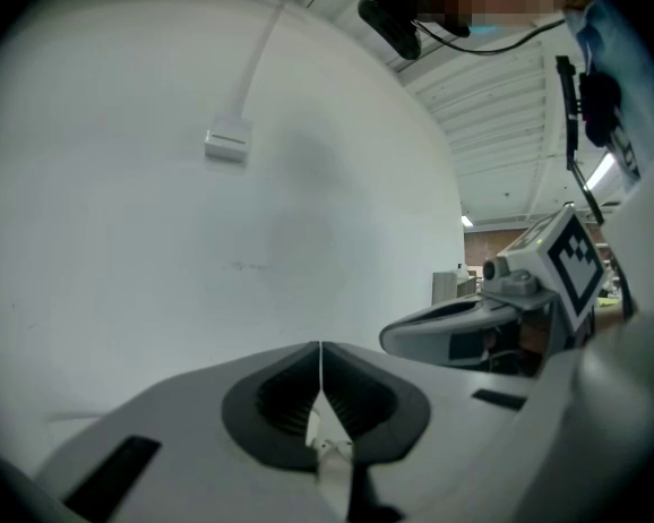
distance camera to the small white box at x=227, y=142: 24.2cm.
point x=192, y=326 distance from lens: 24.9cm.
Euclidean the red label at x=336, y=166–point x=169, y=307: Red label not found.
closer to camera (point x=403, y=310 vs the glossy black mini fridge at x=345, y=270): Not in this picture.
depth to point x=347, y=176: 46.0cm.
